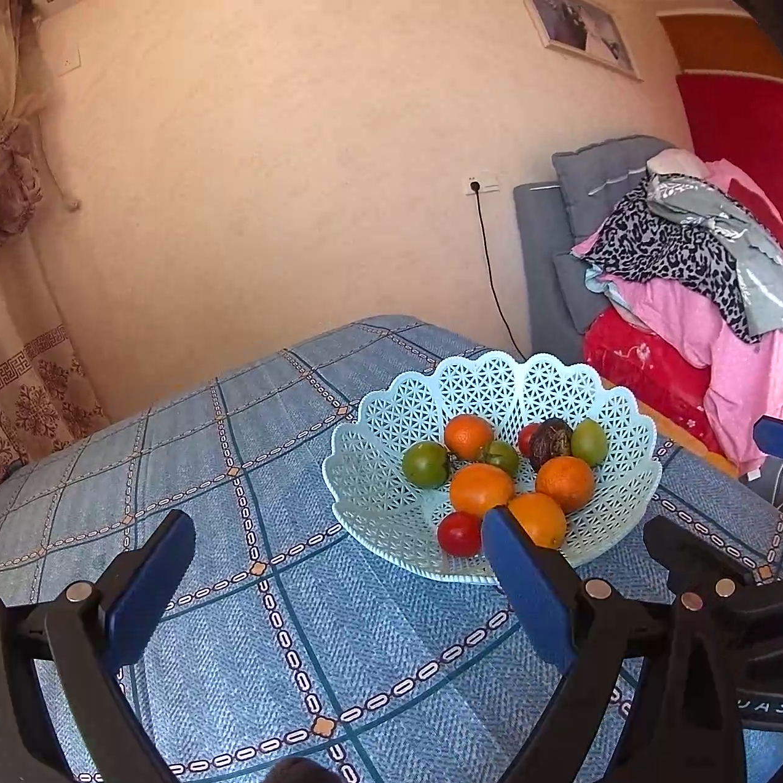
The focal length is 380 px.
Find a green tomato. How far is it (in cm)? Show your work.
Location: (425, 461)
Opposite edges: (425, 440), (425, 488)
Size in the image = 488 − 440 = 48 px
Physical size ≈ 3.3 cm
Distance from the camera = focal length × physical size ÷ size in the image = 380 × 3.3 ÷ 48 = 26.1 cm
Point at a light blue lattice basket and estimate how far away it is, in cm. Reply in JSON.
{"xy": [394, 517], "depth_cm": 24.3}
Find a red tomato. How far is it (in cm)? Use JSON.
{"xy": [459, 531], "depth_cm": 20.3}
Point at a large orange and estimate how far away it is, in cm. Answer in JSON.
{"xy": [480, 487], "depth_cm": 21.6}
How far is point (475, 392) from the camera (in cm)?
31.0
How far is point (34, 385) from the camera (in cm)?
67.8
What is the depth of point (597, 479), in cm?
21.0
